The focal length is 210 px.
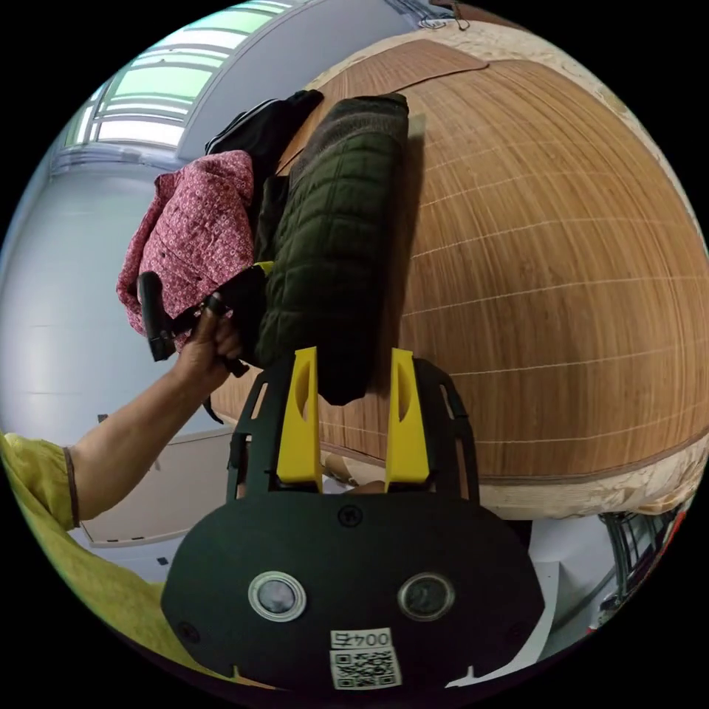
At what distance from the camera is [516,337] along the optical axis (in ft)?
0.511

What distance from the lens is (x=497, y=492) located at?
157mm

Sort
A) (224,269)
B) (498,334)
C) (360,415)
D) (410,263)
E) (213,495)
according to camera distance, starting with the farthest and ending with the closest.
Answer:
(213,495), (224,269), (360,415), (410,263), (498,334)

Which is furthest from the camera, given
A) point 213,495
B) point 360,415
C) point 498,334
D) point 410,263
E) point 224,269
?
point 213,495

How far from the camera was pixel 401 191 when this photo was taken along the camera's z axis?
222mm

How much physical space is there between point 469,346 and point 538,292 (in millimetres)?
87

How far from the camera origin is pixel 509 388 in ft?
0.525

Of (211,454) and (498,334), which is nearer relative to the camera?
(498,334)

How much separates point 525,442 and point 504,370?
7.3 cm

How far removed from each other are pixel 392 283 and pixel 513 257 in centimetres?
13.9

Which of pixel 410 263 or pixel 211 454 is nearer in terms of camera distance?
pixel 410 263

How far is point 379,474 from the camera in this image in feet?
0.815

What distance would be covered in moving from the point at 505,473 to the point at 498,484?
1.5 centimetres

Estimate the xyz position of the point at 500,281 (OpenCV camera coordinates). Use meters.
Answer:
(0.138, -0.077, 0.162)

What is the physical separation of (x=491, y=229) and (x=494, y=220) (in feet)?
0.039

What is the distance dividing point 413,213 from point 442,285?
4.22 inches

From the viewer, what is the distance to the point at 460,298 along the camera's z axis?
188 mm

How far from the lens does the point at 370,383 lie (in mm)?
259

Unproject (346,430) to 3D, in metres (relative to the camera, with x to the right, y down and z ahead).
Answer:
(-0.015, 0.099, 0.285)

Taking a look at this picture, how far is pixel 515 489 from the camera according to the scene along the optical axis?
14.5 cm

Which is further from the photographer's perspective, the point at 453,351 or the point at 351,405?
the point at 351,405

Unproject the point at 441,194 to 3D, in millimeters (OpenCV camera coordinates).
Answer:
(102, -202, 190)

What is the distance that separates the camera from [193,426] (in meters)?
1.573
